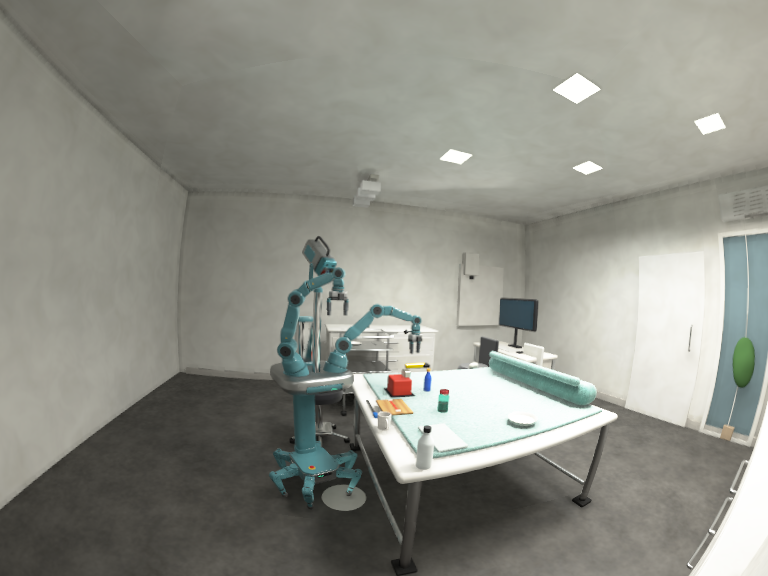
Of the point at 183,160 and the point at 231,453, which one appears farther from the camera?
the point at 183,160

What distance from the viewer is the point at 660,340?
102.77 inches

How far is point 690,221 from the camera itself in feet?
7.303

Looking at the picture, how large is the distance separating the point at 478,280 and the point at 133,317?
17.658 ft

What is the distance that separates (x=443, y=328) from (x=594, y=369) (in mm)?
2715

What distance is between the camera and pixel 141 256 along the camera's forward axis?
9.296ft

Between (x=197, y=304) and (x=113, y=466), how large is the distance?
311.1 cm

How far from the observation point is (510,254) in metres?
5.543

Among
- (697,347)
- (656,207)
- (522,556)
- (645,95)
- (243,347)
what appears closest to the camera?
(522,556)

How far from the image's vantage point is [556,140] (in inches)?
89.33

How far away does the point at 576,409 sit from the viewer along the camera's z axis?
157.6cm

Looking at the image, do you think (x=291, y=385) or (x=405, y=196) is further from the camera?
(x=405, y=196)

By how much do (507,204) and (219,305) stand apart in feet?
16.076

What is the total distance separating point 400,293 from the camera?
496.8 cm

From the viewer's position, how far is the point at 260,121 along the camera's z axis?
7.495ft

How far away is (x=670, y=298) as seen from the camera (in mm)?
2509

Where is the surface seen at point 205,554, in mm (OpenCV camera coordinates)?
(-984, 1470, 960)

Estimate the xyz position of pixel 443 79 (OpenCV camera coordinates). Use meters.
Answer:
(0.417, -1.462, 1.713)

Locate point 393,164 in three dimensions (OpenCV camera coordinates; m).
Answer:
(0.112, -1.459, 3.325)

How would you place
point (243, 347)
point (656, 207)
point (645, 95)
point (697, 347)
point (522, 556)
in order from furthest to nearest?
point (243, 347), point (656, 207), point (697, 347), point (645, 95), point (522, 556)

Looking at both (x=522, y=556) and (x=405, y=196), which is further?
(x=405, y=196)

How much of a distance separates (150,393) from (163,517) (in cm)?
248.2

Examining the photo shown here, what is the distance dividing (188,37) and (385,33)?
123.2 cm
